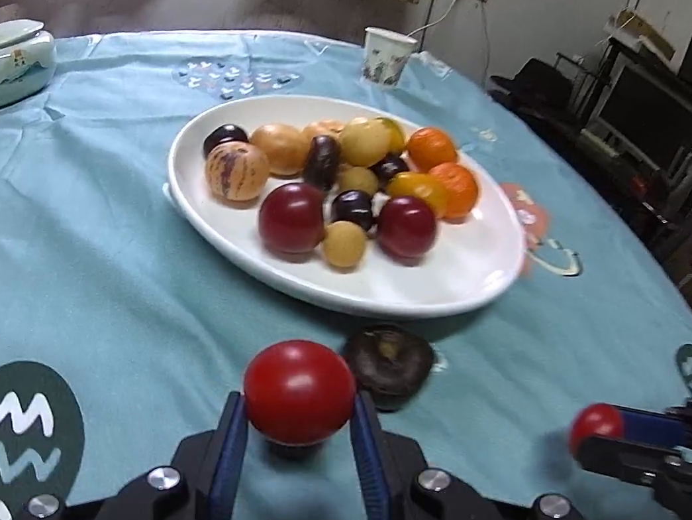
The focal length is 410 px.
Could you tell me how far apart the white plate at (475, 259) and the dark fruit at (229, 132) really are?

19.7 centimetres or so.

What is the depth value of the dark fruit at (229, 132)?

27.0 centimetres or so.

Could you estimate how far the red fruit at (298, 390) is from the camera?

The depth is 10.6 centimetres.

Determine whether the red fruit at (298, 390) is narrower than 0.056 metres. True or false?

True

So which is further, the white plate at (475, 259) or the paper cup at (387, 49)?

The paper cup, it's more distant.

